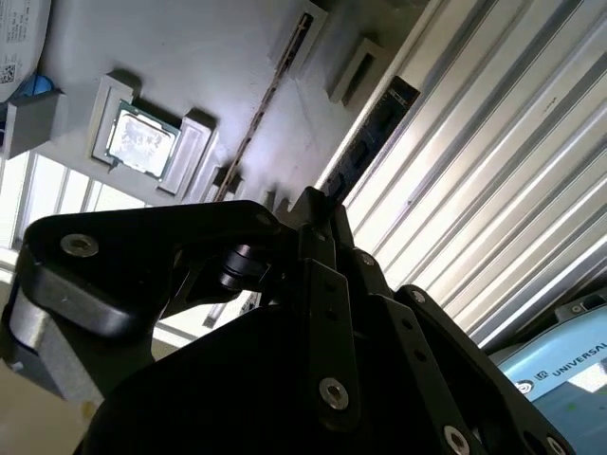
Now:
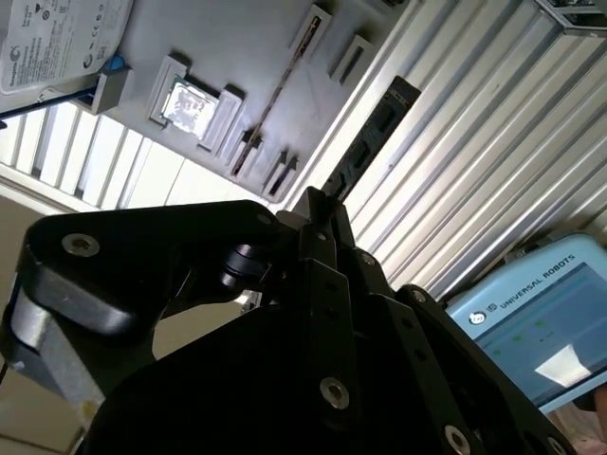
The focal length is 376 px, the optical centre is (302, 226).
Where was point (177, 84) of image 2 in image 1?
[123, 113]
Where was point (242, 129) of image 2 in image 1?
[215, 165]
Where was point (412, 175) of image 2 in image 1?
[438, 215]
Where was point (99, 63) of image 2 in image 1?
[7, 89]
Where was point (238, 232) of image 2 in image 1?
on the gripper
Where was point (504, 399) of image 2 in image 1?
on the gripper
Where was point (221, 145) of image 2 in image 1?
[189, 186]
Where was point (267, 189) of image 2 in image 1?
hidden
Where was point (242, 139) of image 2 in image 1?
[214, 181]
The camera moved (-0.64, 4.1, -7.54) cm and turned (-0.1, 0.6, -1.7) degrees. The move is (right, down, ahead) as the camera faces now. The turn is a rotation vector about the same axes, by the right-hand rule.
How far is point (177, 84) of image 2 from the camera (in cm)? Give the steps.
Same point in image 1: (123, 113)
Lens distortion: small
Without the rotation = (123, 113) rotated by (0.1, -0.6, 1.7) degrees = (122, 106)
Shift in x = 122 − 177 = -55 px
Pixels from centre = 122 − 302 = -180 px
Depth = (focal length × move right − pixels from centre × move ahead) ÷ shift = (376 × (-0.64) − (-180) × (-7.54)) ÷ (-55) = (-240.64 − 1357.2) ÷ (-55) = -1597.84 ÷ (-55) = 29.1 cm
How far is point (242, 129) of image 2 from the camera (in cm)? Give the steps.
Same point in image 1: (215, 165)
Lens distortion: small
Without the rotation = (215, 165) rotated by (0.1, -0.6, 1.7) degrees = (213, 162)
Shift in y = 162 − 129 = 33 px
Pixels from centre = 162 − 226 = -64 px
Depth = (focal length × move down − pixels from centre × move ahead) ÷ shift = (376 × 4.1 − (-64) × (-7.54)) ÷ 33 = (1541.6 − 482.56) ÷ 33 = 1059.04 ÷ 33 = 32.1 cm
